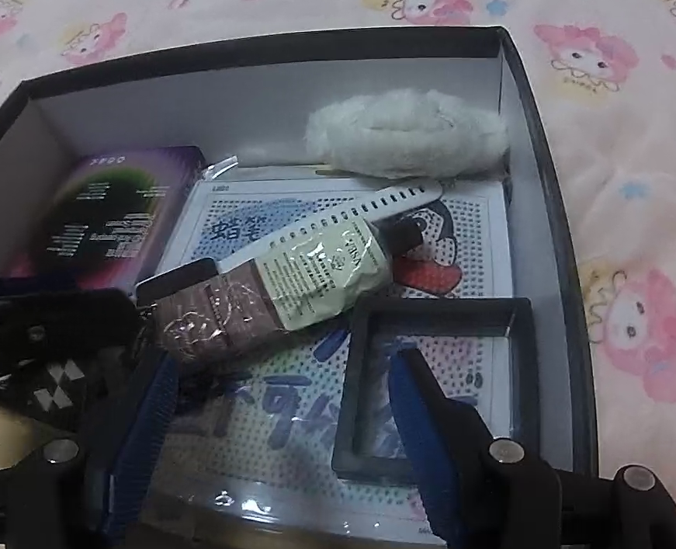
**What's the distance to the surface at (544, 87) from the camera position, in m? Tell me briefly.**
Looks like 0.284 m.

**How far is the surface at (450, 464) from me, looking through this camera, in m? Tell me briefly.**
Close to 0.080 m.

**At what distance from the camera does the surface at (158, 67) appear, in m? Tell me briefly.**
Maybe 0.232 m.

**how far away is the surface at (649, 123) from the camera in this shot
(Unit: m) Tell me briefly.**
0.260 m, roughly.

